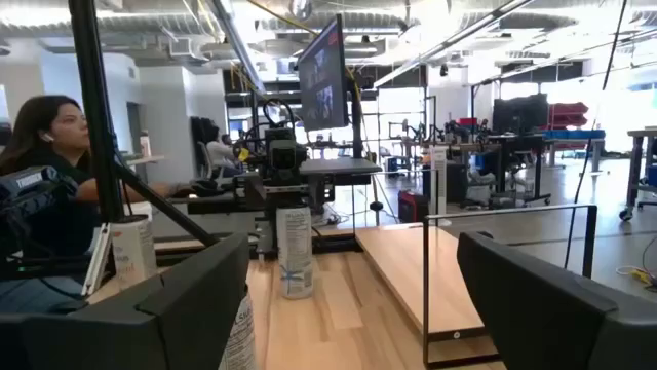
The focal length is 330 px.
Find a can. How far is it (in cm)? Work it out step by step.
Pixel: (293, 217)
Edges: (293, 208), (296, 298)
Apparent size = √((296 − 293)² + (298 − 208)²) = 90 px
True size ≈ 15.3 cm
Depth = focal length × true size ÷ apparent size = 330 × 15.3 ÷ 90 = 56.1 cm
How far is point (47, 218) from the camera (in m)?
0.896
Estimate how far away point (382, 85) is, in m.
5.089
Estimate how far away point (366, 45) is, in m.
4.952
